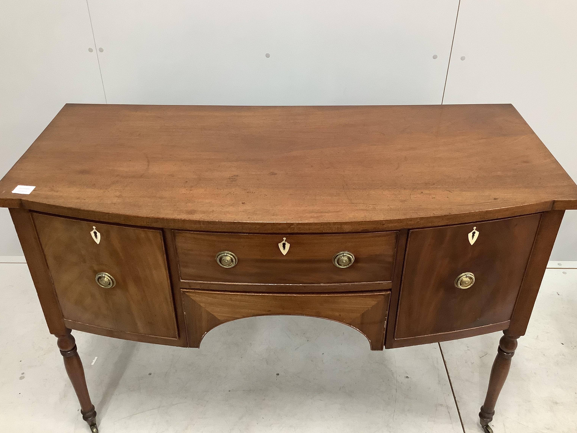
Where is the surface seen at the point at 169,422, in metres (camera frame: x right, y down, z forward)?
(-0.33, 0.57, 1.48)

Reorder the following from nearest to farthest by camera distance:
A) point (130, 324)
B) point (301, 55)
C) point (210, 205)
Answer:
point (210, 205) < point (130, 324) < point (301, 55)

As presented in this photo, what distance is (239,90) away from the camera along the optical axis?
1.62 meters

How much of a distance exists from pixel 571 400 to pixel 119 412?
4.26 ft

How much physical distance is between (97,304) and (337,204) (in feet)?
1.95

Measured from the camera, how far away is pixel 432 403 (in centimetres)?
152

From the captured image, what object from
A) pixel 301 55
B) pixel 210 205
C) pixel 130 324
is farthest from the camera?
pixel 301 55

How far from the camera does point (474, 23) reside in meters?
1.50

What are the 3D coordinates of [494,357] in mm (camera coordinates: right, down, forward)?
(645, 443, 1653)

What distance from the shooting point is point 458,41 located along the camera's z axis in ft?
5.00

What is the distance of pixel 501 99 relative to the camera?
1636 millimetres

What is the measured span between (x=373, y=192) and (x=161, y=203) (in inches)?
16.6

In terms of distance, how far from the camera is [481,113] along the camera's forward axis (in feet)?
4.46

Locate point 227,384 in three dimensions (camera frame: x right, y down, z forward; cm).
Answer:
(-18, 50, 158)

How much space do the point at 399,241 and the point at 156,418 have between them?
0.90 meters

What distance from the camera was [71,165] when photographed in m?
1.16

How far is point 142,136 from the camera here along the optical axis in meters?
1.28

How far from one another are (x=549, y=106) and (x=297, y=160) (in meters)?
0.96

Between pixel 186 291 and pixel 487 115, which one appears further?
pixel 487 115

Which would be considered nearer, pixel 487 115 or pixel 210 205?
pixel 210 205

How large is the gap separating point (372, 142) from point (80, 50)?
0.93 metres

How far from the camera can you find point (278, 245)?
104 centimetres
